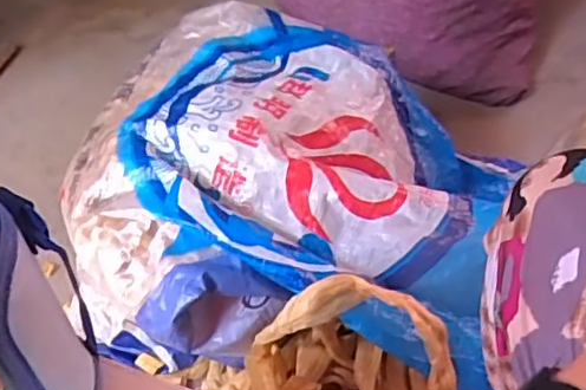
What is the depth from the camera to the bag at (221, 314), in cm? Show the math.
Edges: (238, 257), (167, 362)
True size across the view ≈ 12.5 cm
Size in the image = √((238 - 167)² + (362 - 257)²) = 127 px
Focal length ≈ 700 px
Distance = focal length × true size / size in the image = 700 × 12.5 / 127 = 68.9 cm
